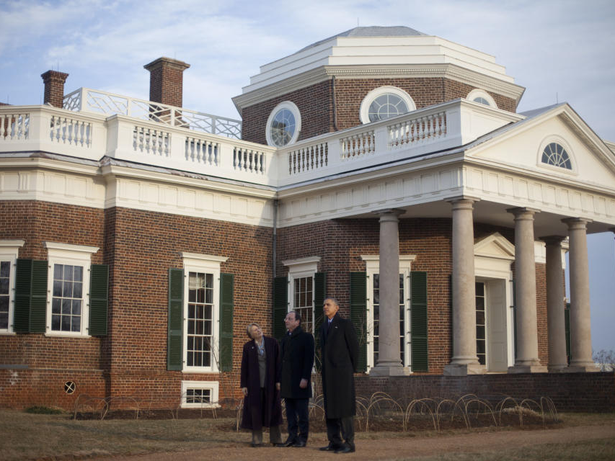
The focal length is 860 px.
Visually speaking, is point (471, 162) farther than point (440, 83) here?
No

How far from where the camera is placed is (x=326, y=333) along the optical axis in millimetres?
11444

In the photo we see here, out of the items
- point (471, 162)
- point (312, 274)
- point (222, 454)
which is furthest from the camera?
point (312, 274)

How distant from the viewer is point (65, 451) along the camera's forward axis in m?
11.0

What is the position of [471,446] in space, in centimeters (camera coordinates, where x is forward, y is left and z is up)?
(1163, -221, -293)

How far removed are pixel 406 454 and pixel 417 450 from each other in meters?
0.53

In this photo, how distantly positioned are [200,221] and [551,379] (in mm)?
9728

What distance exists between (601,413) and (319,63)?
13.7m

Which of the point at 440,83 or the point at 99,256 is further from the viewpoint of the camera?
the point at 440,83

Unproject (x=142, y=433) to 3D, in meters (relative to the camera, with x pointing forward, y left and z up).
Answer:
(13.55, 2.60, -3.19)

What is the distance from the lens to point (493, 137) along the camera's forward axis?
2005 centimetres

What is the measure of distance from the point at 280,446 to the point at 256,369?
3.60ft

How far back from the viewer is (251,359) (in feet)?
39.4

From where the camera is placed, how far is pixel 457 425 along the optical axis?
1487 cm

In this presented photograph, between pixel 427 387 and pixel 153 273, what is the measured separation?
23.8 ft

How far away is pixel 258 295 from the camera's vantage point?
77.3 ft

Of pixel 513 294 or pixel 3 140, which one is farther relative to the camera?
pixel 513 294

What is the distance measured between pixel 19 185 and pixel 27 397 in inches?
194

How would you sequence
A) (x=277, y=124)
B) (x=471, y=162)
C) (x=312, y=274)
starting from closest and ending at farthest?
(x=471, y=162), (x=312, y=274), (x=277, y=124)

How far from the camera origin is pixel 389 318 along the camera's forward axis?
68.6ft

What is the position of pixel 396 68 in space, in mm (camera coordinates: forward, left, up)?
(25818, -2660, 4854)

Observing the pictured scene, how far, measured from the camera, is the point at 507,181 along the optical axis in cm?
2058

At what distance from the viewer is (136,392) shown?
20.4m
